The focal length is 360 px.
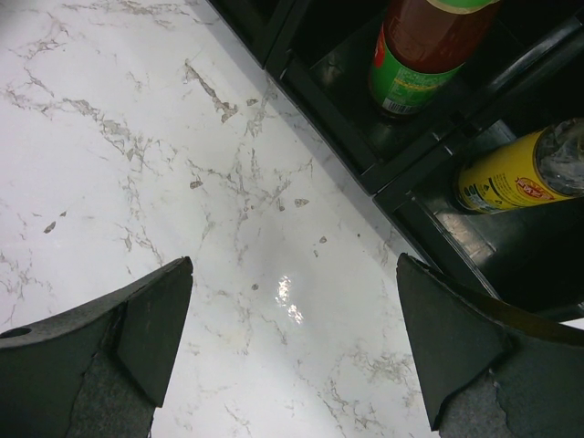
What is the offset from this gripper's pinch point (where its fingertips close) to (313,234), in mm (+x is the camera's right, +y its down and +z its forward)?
(14, -7, 128)

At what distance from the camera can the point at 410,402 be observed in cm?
26.6

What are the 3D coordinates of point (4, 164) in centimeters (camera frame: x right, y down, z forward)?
(-24.7, -4.7, 29.8)

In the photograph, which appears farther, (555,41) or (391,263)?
(391,263)

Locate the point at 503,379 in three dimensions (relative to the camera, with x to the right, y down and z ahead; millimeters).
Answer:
(43, 33, 73)

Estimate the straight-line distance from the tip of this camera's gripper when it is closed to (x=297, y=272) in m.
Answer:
0.129

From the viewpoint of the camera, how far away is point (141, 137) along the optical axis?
29.1 cm

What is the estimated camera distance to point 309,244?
277 mm

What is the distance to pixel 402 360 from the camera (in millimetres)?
268

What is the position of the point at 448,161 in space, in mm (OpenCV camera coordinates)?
(115, -44, 270)

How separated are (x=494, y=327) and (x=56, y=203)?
0.327 meters

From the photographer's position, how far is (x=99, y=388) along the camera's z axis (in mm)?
80

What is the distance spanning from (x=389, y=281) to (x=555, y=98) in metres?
0.188

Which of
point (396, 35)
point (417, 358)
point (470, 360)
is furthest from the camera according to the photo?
point (396, 35)

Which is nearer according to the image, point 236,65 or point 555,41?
point 555,41

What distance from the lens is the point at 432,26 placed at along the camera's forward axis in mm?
161

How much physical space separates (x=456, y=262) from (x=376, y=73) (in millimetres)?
131

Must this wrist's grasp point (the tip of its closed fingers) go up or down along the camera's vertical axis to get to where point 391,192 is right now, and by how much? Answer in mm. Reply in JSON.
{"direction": "up", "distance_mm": 37}

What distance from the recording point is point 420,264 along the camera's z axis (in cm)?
13.1

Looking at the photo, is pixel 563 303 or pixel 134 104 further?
pixel 134 104

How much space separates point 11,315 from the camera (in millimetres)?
291

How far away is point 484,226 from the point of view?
0.874ft

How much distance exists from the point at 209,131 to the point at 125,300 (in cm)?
21.4

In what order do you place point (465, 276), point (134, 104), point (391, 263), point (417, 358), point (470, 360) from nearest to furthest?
1. point (470, 360)
2. point (417, 358)
3. point (465, 276)
4. point (391, 263)
5. point (134, 104)

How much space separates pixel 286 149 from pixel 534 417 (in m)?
0.241

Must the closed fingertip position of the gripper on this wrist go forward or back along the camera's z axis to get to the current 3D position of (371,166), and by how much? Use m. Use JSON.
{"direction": "forward", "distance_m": 0.086}

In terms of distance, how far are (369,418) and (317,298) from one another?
97 mm
